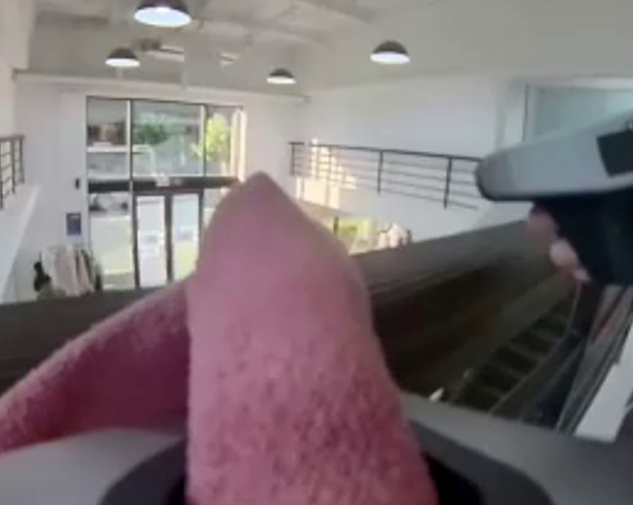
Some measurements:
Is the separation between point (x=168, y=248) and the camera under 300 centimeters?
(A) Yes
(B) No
B
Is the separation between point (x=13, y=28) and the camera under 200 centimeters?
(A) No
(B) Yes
A
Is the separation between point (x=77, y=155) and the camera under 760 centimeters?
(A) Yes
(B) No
A
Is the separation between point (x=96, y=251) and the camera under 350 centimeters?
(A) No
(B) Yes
A
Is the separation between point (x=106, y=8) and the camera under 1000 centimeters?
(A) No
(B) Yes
B
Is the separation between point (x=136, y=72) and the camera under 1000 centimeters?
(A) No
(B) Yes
B
